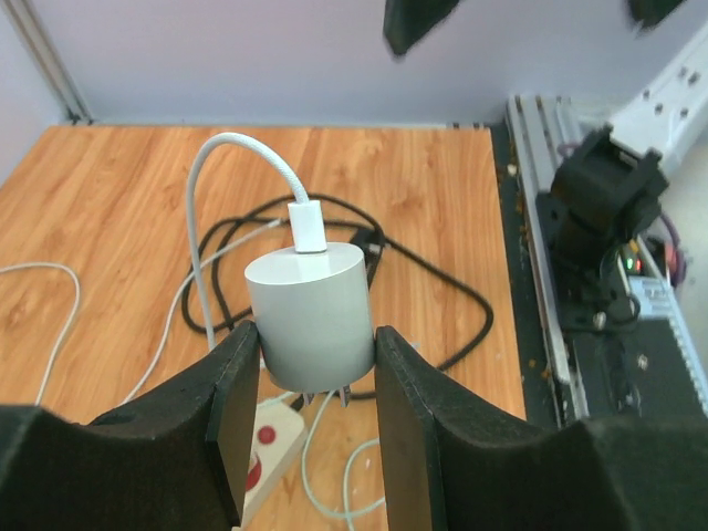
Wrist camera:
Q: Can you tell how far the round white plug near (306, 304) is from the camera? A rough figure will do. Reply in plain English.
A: 123 millimetres or so.
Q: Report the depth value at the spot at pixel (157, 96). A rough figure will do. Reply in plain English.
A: 791 millimetres, roughly.
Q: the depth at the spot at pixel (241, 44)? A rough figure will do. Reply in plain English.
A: Maybe 714 millimetres.
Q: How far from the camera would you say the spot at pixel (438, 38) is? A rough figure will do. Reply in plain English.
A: 690 millimetres or so.
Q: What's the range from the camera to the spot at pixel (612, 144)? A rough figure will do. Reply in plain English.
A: Depth: 443 millimetres.
